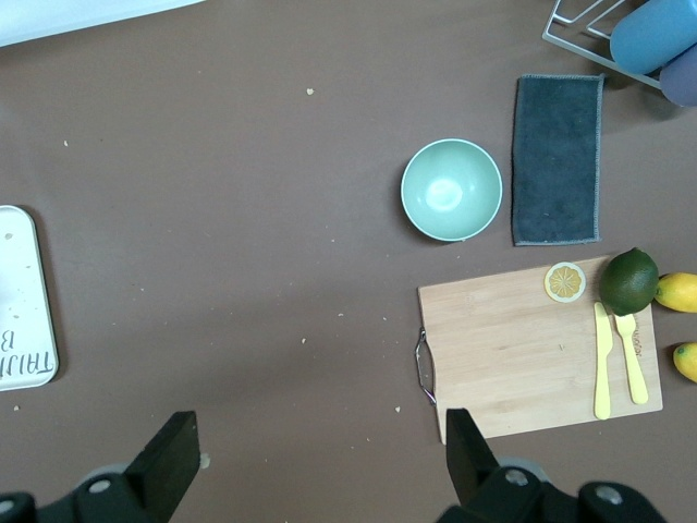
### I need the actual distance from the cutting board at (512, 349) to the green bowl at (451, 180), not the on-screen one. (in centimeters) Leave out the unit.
25.7

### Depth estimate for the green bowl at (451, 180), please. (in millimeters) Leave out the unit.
588

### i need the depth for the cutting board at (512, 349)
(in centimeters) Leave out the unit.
60.4

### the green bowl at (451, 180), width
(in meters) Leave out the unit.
0.134

